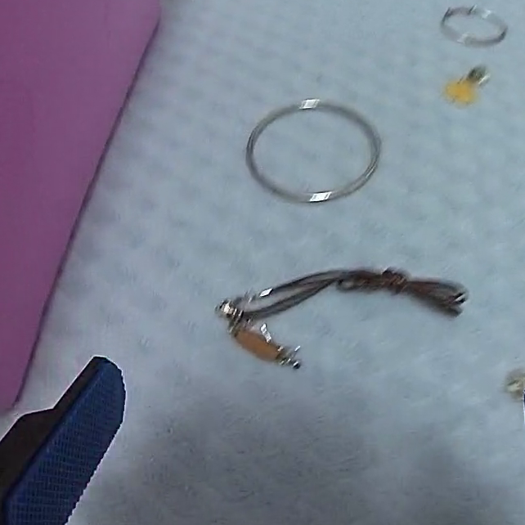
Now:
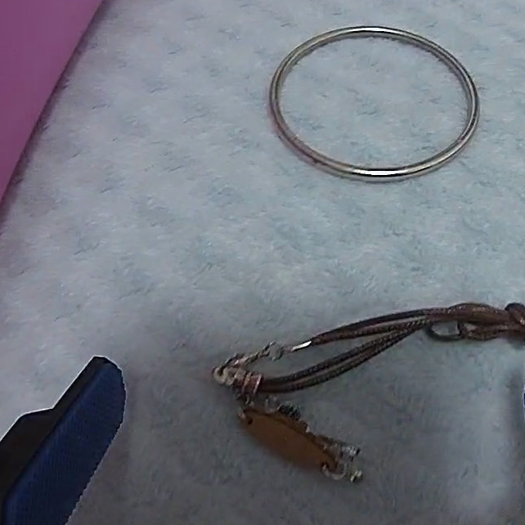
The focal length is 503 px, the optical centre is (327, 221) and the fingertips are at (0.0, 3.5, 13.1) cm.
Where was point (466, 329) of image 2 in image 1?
[360, 283]
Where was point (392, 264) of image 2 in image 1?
[319, 249]
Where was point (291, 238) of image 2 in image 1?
[260, 235]
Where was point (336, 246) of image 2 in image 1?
[287, 239]
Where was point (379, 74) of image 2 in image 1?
[315, 134]
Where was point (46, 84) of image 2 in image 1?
[99, 143]
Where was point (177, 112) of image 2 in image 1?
[188, 161]
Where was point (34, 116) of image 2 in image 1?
[94, 164]
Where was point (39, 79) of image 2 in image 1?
[93, 139]
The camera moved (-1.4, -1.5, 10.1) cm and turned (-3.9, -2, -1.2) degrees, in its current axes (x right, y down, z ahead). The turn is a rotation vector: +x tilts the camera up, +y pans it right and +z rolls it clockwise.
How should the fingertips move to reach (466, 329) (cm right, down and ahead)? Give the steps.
Same point in image 1: (360, 283)
Lens distortion: small
Corrected for the turn = (360, 283) rotated by (3.9, 2, 1.2) degrees = (376, 249)
Disparity in x = 376 − 466 = -90 px
Pixels from centre = 376 − 327 = 49 px
Depth = (focal length × move right − pixels from centre × move ahead) / disparity = (503 × (-1.4) − 49 × 10.1) / (-90) = (-704.2 − 494.9) / (-90) = -1199.1 / (-90) = 13.3 cm
Right of the camera ≈ 3.9 cm
Down from the camera ≈ 3.0 cm
Offset = (right, down, depth) − fingertips = (3.9, 3.0, 13.3) − (0.0, 3.5, 13.1) = (3.9, -0.5, 0.2) cm
Is that point where the fingertips would close? maybe
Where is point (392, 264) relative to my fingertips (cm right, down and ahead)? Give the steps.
Same point in image 1: (319, 249)
Lens distortion: small
Corrected for the turn = (319, 249) rotated by (3.9, 2, 1.2) degrees = (336, 215)
Disparity in x = 336 − 392 = -56 px
Pixels from centre = 336 − 327 = 9 px
Depth = (focal length × move right − pixels from centre × move ahead) / disparity = (503 × (-1.4) − 9 × 10.1) / (-56) = (-704.2 − 90.9) / (-56) = -795.1 / (-56) = 14.2 cm
Right of the camera = (x − centre x) × depth / focal length = (392 − 327) × 14.2 / 503 = 1.8 cm
Down from the camera = (y − centre y) × depth / focal length = (264 − 221) × 14.2 / 503 = 1.2 cm
Offset = (right, down, depth) − fingertips = (1.8, 1.2, 14.2) − (0.0, 3.5, 13.1) = (1.8, -2.3, 1.1) cm
Is that point where the fingertips would close? no
